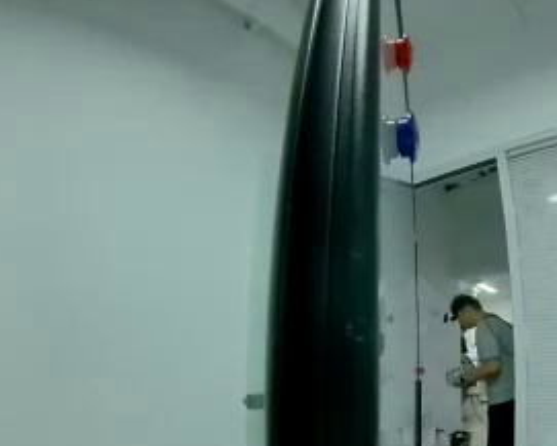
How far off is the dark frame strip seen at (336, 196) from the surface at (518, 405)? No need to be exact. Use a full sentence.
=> A string stretched from the surface at (518, 405) to the dark frame strip seen at (336, 196) would measure 5 feet.
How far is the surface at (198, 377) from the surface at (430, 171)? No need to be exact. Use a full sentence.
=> The surface at (198, 377) and the surface at (430, 171) sit about 6 feet from each other.
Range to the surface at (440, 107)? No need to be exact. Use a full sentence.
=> The distance from the camera to the surface at (440, 107) is 6 feet.
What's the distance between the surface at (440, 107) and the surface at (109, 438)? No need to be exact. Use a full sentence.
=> From the surface at (440, 107) to the surface at (109, 438) it is 8 feet.
